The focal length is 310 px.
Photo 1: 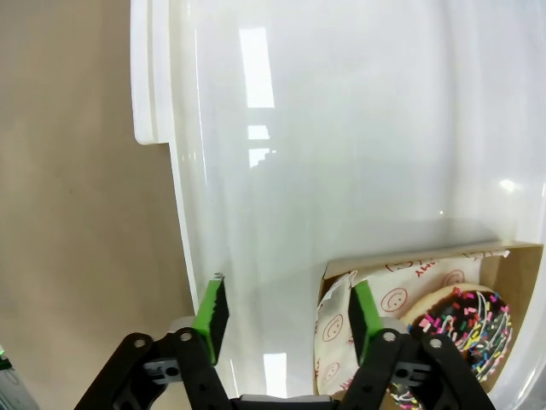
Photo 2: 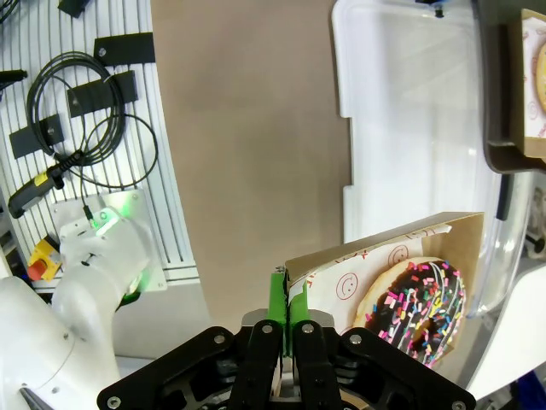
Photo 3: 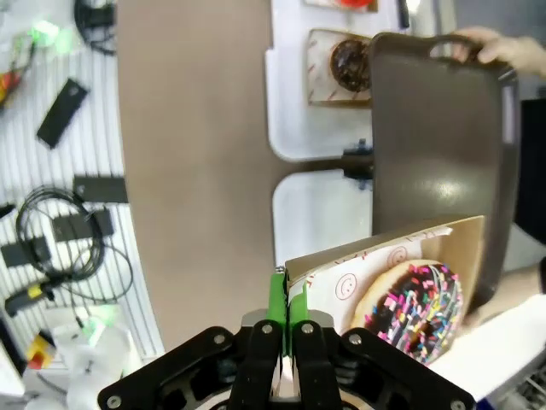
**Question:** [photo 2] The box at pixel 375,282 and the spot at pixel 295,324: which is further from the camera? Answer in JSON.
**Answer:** {"estimate": "box at pixel 375,282"}

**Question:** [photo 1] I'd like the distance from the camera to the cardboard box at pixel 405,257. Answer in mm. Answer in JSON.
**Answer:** {"estimate_mm": 162}

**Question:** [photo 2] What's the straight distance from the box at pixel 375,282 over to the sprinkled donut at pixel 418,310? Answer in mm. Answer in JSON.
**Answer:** {"estimate_mm": 37}

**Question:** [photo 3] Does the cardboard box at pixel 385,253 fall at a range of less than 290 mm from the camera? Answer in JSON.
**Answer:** {"estimate": true}

